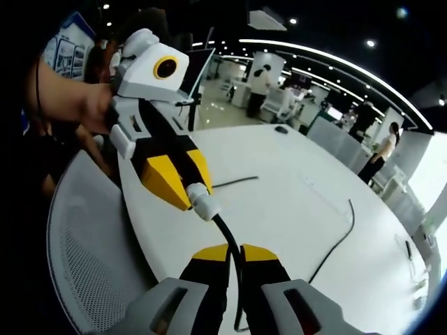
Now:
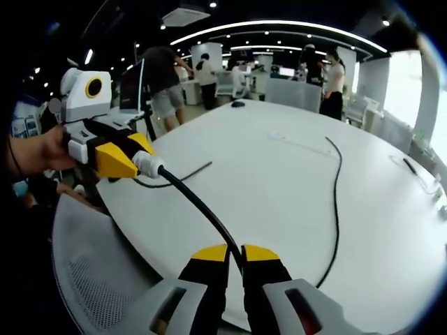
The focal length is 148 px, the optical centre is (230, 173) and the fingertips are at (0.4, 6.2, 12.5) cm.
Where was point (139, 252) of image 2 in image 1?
[140, 245]
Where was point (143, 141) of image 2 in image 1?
[202, 165]
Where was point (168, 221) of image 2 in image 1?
[180, 226]
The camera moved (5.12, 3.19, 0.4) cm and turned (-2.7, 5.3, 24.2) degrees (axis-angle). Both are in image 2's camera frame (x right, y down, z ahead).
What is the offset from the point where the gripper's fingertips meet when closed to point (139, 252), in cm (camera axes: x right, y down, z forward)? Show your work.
Match in image 1: (140, 245)
Lens distortion: too large to triangulate
Depth ≈ 23.1 cm
Right of the camera ≈ -18.8 cm
Down from the camera ≈ 16.3 cm
Offset = (right, down, depth) - fingertips = (-18.8, 16.3, 23.1) - (0.4, 6.2, 12.5) = (-19.2, 10.1, 10.6) cm
Between the fingers? no
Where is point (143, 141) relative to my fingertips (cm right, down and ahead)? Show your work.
Match in image 1: (202, 165)
Lens distortion: too large to triangulate
Depth ≈ 13.2 cm
Right of the camera ≈ -9.0 cm
Down from the camera ≈ -3.4 cm
Offset = (right, down, depth) - fingertips = (-9.0, -3.4, 13.2) - (0.4, 6.2, 12.5) = (-9.4, -9.6, 0.7) cm
Between the fingers? no
